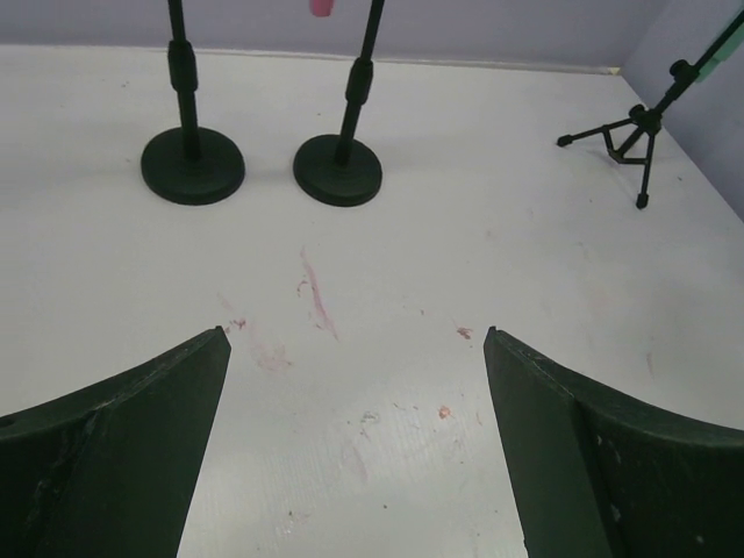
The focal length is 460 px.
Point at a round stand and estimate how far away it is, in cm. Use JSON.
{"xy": [205, 180], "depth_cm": 49.1}
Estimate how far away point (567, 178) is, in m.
0.67
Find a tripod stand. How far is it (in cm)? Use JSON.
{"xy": [646, 119], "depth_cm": 63.9}
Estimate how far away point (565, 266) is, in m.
0.57
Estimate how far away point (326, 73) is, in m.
0.67
